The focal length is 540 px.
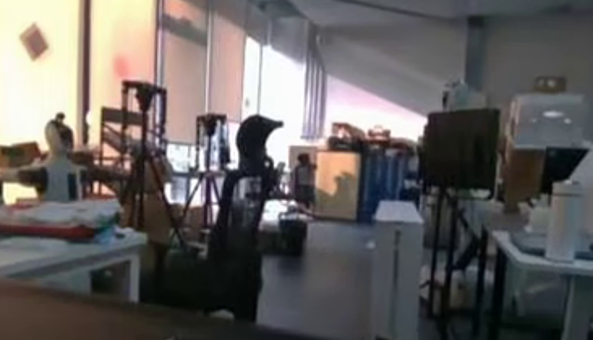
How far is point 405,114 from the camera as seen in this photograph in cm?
773.8

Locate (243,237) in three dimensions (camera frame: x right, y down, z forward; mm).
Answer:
(-226, 287, 2243)

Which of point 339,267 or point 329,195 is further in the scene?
point 329,195

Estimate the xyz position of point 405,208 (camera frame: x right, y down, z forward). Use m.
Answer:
(0.323, 0.117, 1.625)

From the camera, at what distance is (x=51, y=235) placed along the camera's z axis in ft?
4.08

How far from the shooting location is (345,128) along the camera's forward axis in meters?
7.77

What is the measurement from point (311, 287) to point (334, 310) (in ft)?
1.80

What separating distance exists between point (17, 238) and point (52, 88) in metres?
4.21

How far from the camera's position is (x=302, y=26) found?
7741mm

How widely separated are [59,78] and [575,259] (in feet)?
15.95

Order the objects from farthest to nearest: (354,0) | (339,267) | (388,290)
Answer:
(354,0), (339,267), (388,290)

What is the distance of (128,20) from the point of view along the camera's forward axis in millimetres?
6026

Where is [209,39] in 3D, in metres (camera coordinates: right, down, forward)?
(-1.252, -1.841, 7.738)

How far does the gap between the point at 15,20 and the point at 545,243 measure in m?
4.63

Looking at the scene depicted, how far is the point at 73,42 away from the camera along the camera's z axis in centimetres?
522.2

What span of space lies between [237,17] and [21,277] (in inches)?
304.12

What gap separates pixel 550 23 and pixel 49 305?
26.524ft

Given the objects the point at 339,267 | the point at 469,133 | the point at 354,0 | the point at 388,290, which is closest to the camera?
the point at 388,290

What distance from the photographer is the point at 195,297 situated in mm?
2102

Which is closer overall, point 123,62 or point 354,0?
point 123,62

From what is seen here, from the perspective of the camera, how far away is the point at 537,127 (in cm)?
668.8

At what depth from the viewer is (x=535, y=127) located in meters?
6.69
